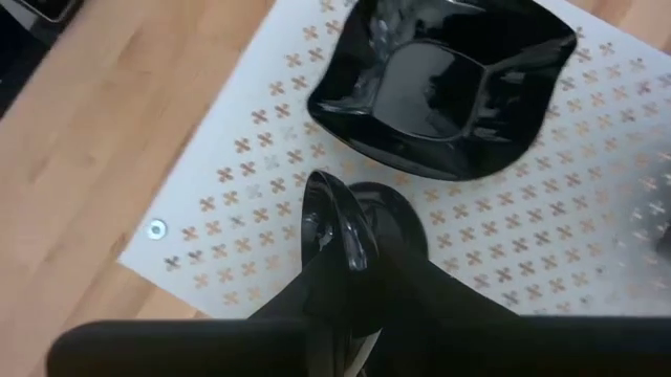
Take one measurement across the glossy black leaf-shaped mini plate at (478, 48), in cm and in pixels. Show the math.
Real size ~ 8.7 cm
Opposite edges: (343, 32), (542, 118)
Size in the image = sqrt((542 - 343)**2 + (118 - 32)**2) = 217 px
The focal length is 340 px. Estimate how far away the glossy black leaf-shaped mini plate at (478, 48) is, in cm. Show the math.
Distance = focal length * real size / size in the image = 340 * 8.7 / 217 = 13.6 cm
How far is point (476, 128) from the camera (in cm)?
14.1
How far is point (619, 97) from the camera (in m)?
0.160
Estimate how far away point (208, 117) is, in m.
0.158
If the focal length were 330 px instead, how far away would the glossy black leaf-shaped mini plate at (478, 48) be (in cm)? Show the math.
Distance = focal length * real size / size in the image = 330 * 8.7 / 217 = 13.2 cm
